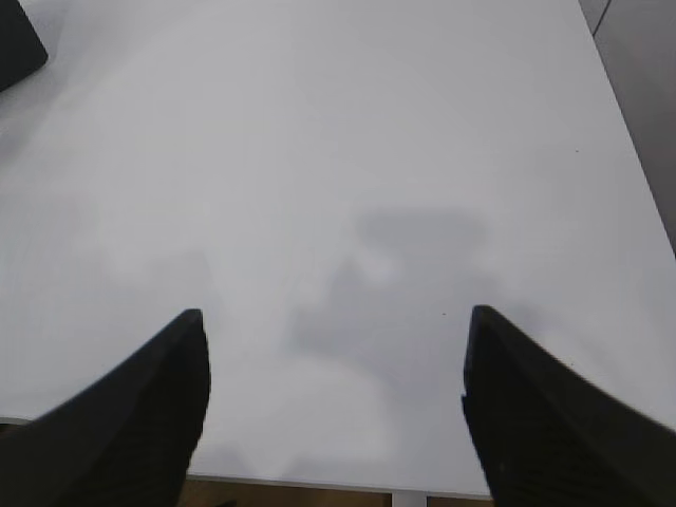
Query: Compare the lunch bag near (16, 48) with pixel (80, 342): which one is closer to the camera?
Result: pixel (80, 342)
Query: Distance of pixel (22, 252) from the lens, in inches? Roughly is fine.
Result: 16 inches
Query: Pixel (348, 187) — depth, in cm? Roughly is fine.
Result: 44 centimeters
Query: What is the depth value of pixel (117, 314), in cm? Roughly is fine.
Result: 37 centimeters
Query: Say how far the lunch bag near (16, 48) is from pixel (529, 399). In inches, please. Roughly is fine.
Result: 22 inches
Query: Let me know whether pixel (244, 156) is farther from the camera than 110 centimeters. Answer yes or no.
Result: no
